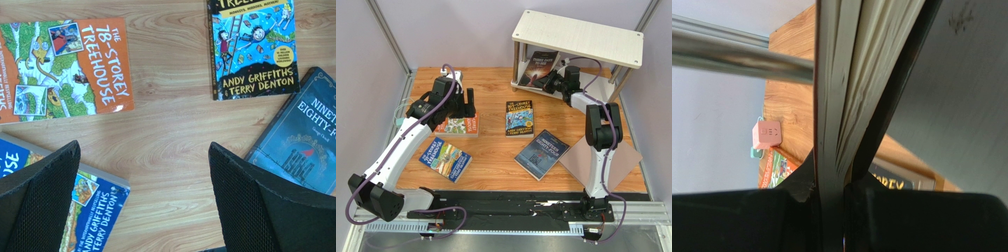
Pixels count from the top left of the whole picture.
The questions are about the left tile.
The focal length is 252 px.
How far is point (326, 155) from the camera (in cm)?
41.2
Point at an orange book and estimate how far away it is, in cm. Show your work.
Position in the image: (51, 69)
Edge pixels: (48, 21), (54, 117)
Apparent size = √((54 - 48)² + (117 - 21)²) = 96 px
Real size ≈ 12.8 cm
Distance = focal length · real size / apparent size = 252 · 12.8 / 96 = 33.6 cm
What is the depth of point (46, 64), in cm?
32.9
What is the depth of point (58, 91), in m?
0.329
